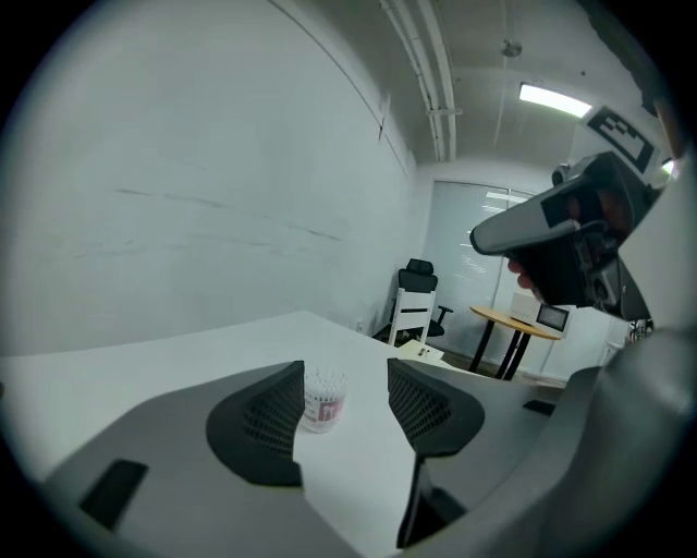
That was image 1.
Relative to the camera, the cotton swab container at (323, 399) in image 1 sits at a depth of 14.4 centimetres.
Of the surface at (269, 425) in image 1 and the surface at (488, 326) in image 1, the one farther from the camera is the surface at (488, 326) in image 1.
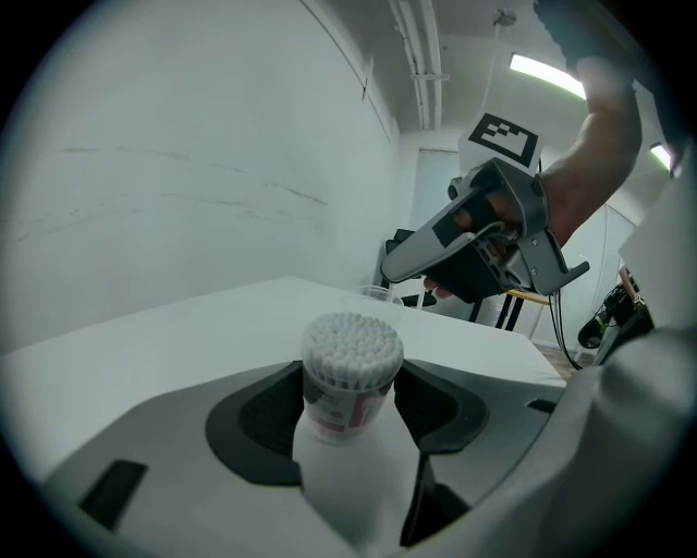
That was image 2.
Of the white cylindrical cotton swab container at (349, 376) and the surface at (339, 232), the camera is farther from the surface at (339, 232).
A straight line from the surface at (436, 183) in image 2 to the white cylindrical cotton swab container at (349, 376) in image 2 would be 252.1 centimetres long.
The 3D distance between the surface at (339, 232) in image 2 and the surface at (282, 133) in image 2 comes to 65.2 centimetres.
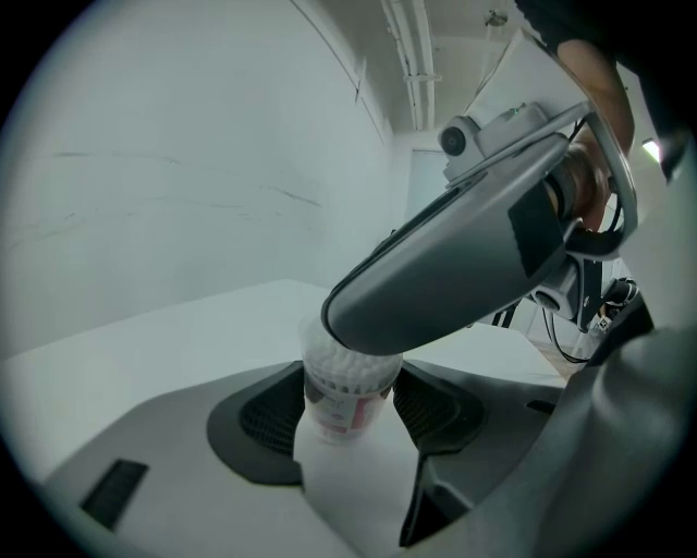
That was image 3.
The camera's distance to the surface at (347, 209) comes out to 113.3 centimetres.
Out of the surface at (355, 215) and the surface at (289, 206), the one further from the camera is the surface at (355, 215).
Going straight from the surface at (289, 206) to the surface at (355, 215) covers 71.3 centimetres.
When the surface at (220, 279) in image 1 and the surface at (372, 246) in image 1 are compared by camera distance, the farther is the surface at (372, 246) in image 1.
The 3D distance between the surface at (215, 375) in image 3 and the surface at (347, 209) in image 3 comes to 118.8 centimetres.
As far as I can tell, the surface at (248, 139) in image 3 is 39.9 centimetres from the camera.
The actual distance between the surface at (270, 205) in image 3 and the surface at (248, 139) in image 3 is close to 24.8 centimetres.
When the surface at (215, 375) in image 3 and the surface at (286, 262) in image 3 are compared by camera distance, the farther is the surface at (286, 262) in image 3.
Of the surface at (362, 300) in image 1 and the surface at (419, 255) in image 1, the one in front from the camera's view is the surface at (362, 300) in image 1.
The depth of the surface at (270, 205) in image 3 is 56.6 centimetres.
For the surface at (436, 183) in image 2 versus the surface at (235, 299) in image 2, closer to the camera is the surface at (235, 299) in image 2.
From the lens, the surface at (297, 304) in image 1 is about 79.4 centimetres away.
